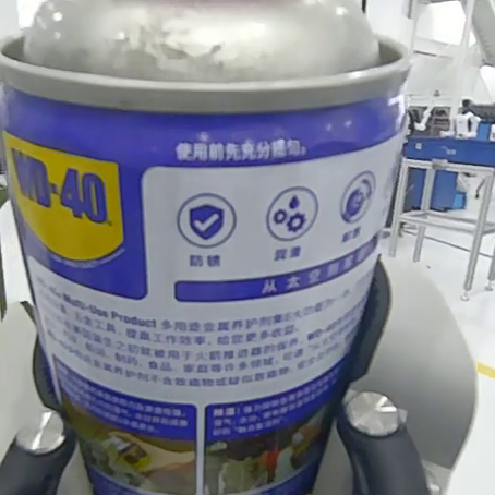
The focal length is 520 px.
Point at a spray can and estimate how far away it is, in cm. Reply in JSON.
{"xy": [202, 117], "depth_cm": 6.0}
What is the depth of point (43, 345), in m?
0.094
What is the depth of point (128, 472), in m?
0.090
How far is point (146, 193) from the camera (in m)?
0.063
